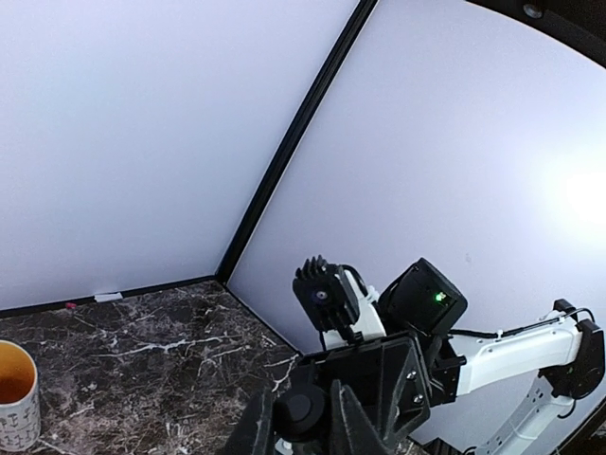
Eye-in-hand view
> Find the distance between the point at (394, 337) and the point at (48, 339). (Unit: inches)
Looks like 20.0 inches.
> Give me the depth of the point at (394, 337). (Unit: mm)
It's 236 millimeters away.
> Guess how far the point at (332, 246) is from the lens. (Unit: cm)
77.0 centimeters from the camera.
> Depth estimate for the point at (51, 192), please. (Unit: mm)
397 millimeters.
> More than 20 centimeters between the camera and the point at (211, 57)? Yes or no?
yes
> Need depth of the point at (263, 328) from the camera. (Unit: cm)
Looks like 75.5 centimeters.
